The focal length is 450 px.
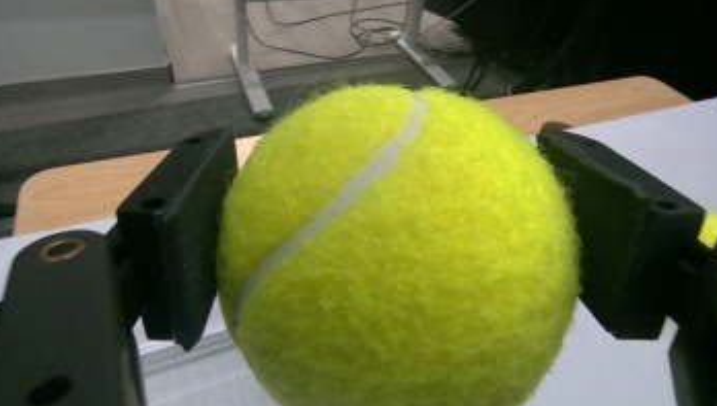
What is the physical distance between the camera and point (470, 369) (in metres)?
0.07

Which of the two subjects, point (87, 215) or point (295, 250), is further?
point (87, 215)

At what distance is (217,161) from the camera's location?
97 millimetres

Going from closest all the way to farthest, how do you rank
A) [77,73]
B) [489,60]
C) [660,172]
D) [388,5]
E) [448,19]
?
[660,172], [77,73], [489,60], [448,19], [388,5]

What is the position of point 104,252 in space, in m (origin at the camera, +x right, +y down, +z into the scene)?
(-0.042, 0.008, 0.073)

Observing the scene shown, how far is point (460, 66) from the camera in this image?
2064mm

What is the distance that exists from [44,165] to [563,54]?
1.70m

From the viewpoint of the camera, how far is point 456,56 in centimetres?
213.6

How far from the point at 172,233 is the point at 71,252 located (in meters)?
0.02

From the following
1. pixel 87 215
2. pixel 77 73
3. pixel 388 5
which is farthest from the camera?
pixel 388 5

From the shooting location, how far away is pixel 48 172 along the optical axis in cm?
39.2

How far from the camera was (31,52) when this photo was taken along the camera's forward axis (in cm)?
146.3

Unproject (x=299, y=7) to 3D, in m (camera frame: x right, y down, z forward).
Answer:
(-0.314, -1.047, 2.373)

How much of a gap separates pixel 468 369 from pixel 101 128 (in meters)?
1.66

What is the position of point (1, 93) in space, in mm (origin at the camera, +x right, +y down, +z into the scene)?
(-1204, -368, 1484)

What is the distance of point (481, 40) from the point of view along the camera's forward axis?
2025 mm

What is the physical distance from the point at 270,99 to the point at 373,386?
1.72 m

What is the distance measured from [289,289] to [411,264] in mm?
20

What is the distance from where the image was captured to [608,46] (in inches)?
58.48

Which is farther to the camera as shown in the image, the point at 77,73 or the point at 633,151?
the point at 77,73

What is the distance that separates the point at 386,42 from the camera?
7.160 feet

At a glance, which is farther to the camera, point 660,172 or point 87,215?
point 660,172
